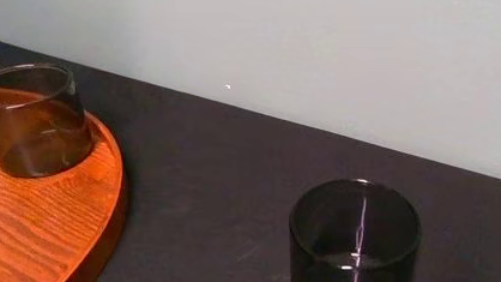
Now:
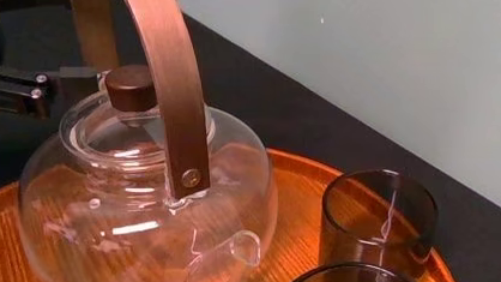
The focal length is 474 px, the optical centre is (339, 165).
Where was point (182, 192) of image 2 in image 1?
out of view
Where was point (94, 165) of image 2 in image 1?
out of view
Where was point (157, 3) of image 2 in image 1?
out of view
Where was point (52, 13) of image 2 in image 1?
out of view
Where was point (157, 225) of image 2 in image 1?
out of view
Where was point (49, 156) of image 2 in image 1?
out of view
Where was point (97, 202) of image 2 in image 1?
out of view
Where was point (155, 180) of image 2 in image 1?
out of view
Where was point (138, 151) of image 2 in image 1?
out of view
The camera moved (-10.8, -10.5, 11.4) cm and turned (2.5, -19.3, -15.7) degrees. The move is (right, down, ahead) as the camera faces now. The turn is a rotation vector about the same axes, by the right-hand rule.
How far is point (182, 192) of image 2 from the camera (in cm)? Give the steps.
Same point in image 1: out of view, so can't triangulate
Depth ≈ 22.2 cm
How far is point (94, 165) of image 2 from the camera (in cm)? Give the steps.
Same point in image 1: out of view, so can't triangulate
Depth ≈ 23.0 cm
